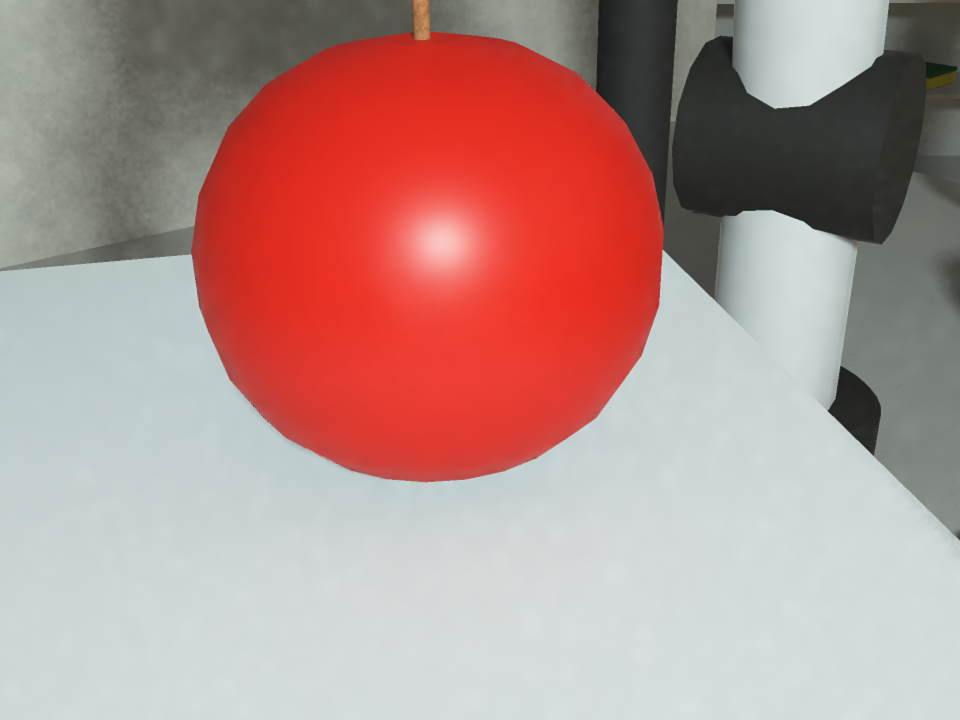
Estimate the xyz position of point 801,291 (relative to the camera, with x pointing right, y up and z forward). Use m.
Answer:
(0.170, 0.036, 0.576)

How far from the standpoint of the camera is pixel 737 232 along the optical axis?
58.1 cm

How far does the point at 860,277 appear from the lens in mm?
885

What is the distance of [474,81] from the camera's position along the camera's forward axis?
147mm

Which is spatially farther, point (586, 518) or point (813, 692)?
point (586, 518)

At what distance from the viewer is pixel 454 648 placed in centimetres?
14.2

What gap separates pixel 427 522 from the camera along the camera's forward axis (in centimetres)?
16.7

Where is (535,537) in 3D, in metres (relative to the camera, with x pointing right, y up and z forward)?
(0.008, -0.027, 0.163)

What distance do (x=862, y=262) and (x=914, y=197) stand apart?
197mm

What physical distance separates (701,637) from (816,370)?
48.4 cm

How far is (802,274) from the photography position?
1.874 ft

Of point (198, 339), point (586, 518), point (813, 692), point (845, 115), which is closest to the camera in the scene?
point (813, 692)

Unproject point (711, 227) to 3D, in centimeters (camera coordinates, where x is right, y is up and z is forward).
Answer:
(21.2, 12.1, 99.7)

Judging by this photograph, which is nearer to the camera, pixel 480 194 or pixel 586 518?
pixel 480 194

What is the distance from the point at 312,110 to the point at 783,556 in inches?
3.61

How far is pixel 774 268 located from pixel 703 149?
74 millimetres

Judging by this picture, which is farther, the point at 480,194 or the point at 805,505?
the point at 805,505

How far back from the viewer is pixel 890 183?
1.796ft

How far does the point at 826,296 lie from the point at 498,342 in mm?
475

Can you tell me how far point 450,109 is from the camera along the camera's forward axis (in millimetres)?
143

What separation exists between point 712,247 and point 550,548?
82.3cm

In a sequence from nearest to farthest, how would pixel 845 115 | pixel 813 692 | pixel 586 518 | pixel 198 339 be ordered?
pixel 813 692
pixel 586 518
pixel 198 339
pixel 845 115

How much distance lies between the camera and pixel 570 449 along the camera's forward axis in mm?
186
